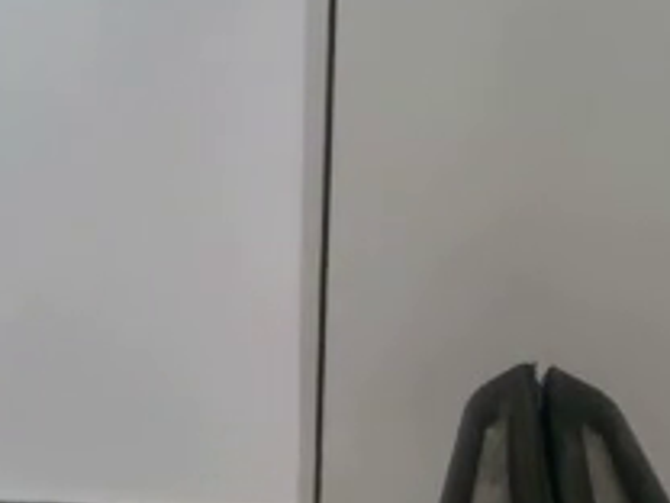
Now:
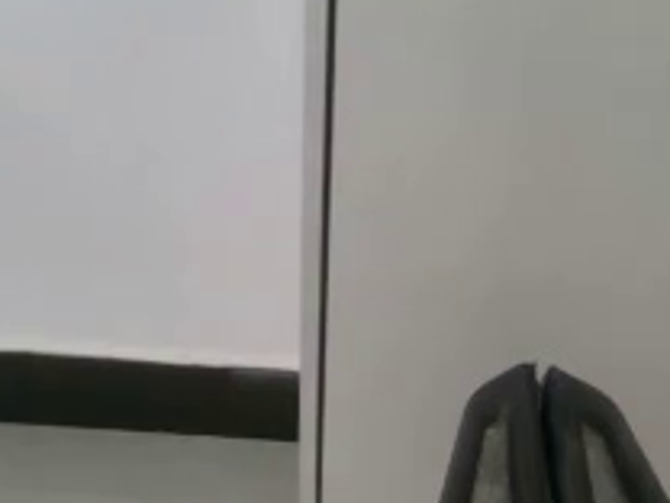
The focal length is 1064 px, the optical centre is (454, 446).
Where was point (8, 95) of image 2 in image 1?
[46, 308]
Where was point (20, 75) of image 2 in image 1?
[57, 294]
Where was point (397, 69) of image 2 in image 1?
[375, 410]
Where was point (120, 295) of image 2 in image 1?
[141, 459]
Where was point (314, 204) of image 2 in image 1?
[309, 497]
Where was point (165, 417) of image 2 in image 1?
out of view
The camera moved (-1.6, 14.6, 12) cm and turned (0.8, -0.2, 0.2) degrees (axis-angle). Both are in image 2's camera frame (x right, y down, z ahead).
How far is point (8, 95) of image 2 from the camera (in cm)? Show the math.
Same point in image 1: (46, 308)
Lens distortion: small
With the camera's turn undone = (46, 308) rotated by (-0.8, 0.2, -0.2) degrees = (50, 325)
Parallax in y = 325 − 95 = 230 px
Pixels from centre = 325 − 446 = -121 px
Depth = (focal length × move down − pixels from centre × move ahead) ÷ parallax = (1064 × 14.6 − (-121) × 12) ÷ 230 = (15534.4 − (-1452)) ÷ 230 = 16986.4 ÷ 230 = 73.9 cm
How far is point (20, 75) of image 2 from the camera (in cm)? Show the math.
Same point in image 1: (57, 294)
Lens distortion: small
With the camera's turn undone = (57, 294) rotated by (-0.8, 0.2, -0.2) degrees = (61, 311)
Parallax in y = 311 − 75 = 236 px
Pixels from centre = 311 − 446 = -135 px
Depth = (focal length × move down − pixels from centre × move ahead) ÷ parallax = (1064 × 14.6 − (-135) × 12) ÷ 236 = (15534.4 − (-1620)) ÷ 236 = 17154.4 ÷ 236 = 72.7 cm
